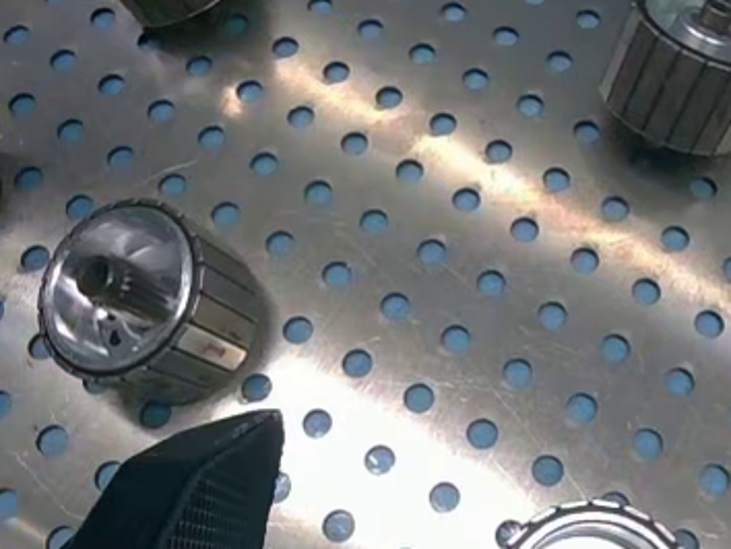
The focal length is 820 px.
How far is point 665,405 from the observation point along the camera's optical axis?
0.186 m

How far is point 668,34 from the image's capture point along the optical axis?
0.613 feet

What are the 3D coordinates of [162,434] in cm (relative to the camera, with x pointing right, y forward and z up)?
(-4.6, 19.3, -3.7)

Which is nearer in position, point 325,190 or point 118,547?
point 118,547

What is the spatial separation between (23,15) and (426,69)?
116 mm

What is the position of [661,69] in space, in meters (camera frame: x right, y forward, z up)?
(0.069, 0.188, 0.048)

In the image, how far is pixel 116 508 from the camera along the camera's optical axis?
74 mm

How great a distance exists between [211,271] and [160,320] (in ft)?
0.049

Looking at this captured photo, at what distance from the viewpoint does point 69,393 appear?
199mm

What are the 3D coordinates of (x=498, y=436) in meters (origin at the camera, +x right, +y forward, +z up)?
(0.031, 0.186, -0.038)

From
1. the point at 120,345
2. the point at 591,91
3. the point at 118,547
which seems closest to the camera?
the point at 118,547

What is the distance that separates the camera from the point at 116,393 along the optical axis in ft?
0.648

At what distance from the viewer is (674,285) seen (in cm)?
19.9

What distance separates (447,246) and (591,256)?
37mm

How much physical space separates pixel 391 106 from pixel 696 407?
114mm

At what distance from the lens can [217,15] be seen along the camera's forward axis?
0.805 feet

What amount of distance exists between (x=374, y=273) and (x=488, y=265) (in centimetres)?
2.9

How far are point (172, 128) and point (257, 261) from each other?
0.047 m

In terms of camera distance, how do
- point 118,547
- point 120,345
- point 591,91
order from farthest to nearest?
1. point 591,91
2. point 120,345
3. point 118,547

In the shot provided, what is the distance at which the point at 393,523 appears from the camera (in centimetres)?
18.0

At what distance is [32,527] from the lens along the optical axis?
0.611 feet

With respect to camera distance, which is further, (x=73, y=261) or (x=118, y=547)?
(x=73, y=261)
